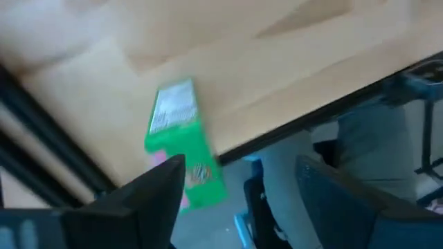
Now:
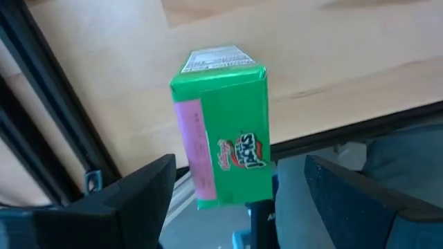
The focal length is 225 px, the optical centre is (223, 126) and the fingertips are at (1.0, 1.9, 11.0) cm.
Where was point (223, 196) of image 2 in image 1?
[194, 203]
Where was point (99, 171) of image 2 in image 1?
[104, 192]
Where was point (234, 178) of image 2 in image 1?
[197, 191]
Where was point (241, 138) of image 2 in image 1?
[196, 166]
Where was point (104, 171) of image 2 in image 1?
[107, 191]
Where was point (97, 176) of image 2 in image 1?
[103, 197]
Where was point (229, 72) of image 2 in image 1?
[179, 131]
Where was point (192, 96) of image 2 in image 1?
[159, 147]
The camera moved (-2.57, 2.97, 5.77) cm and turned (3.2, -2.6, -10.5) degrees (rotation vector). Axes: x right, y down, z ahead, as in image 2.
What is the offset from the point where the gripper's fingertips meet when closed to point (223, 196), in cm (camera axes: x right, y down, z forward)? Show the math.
In image 1: (194, 203)
Lens distortion: small
Without the rotation = (194, 203) rotated by (-3.2, 2.6, 10.5) degrees = (189, 211)
Disparity in x = 189 - 223 = -34 px
Pixels from centre = 189 - 223 = -34 px
Depth = (focal length * move right - pixels from centre * move ahead) / disparity = (225 * (-2.57) - (-34) * 5.77) / (-34) = (-578.25 - (-196.18)) / (-34) = -382.07 / (-34) = 11.2 cm
Right of the camera = (x - centre x) * depth / focal length = (223 - 223) * 11.2 / 225 = 0.0 cm
Down from the camera = (y - centre y) * depth / focal length = (196 - 126) * 11.2 / 225 = 3.5 cm
From the fingertips = (right, down, depth) - fingertips = (0.0, 3.5, 11.2) - (1.0, 1.9, 11.0) = (-1.0, 1.6, 0.2) cm
Between the fingers? maybe
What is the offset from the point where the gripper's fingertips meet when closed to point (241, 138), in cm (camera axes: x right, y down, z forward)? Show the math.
In image 1: (196, 166)
Lens distortion: small
Without the rotation = (196, 166) rotated by (-3.2, 2.6, 10.5) degrees = (198, 174)
Disparity in x = 198 - 241 = -43 px
Pixels from centre = 198 - 223 = -25 px
Depth = (focal length * move right - pixels from centre * move ahead) / disparity = (225 * (-2.57) - (-25) * 5.77) / (-43) = (-578.25 - (-144.25)) / (-43) = -434 / (-43) = 10.1 cm
Right of the camera = (x - centre x) * depth / focal length = (241 - 223) * 10.1 / 225 = 0.8 cm
Down from the camera = (y - centre y) * depth / focal length = (138 - 126) * 10.1 / 225 = 0.5 cm
From the fingertips = (right, down, depth) - fingertips = (0.8, 0.5, 10.1) - (1.0, 1.9, 11.0) = (-0.2, -1.4, -0.9) cm
Between the fingers? maybe
